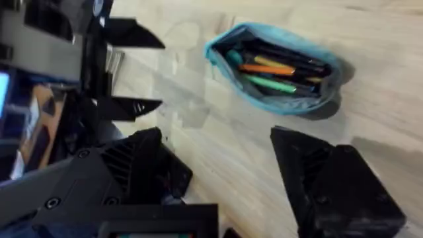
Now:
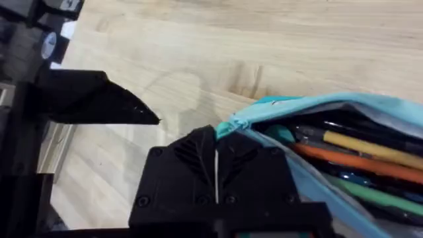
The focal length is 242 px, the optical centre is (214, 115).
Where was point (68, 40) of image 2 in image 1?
[112, 1]
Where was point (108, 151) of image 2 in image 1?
[142, 79]
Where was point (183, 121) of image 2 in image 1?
[187, 56]
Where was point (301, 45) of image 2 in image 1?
[256, 1]
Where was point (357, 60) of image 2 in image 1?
[284, 10]
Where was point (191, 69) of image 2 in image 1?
[193, 19]
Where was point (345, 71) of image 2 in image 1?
[277, 18]
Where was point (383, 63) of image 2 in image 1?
[296, 12]
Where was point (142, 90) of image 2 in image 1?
[163, 35]
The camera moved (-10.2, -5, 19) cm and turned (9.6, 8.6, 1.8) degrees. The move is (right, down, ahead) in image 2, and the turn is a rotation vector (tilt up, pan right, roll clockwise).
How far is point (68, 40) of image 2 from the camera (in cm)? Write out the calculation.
Same point in image 1: (112, 1)
Lens distortion: small
With the camera's turn undone = (112, 1) rotated by (-9.6, -8.6, -1.8) degrees = (71, 44)
Shift in y = 44 - 40 = 4 px, too small to triangulate
Estimated depth ≈ 78.4 cm
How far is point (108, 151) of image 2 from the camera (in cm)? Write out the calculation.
Same point in image 1: (142, 79)
Lens distortion: small
With the camera's turn undone = (142, 79) rotated by (-9.6, -8.6, -1.8) degrees = (101, 122)
Shift in y = 122 - 151 = -29 px
Pixels from centre = 122 - 115 = 7 px
Depth = (focal length · move down - pixels from centre · move ahead) / shift = (242 · (-5) - 7 · 19) / (-29) = (-1210 - 133) / (-29) = -1343 / (-29) = 46.3 cm
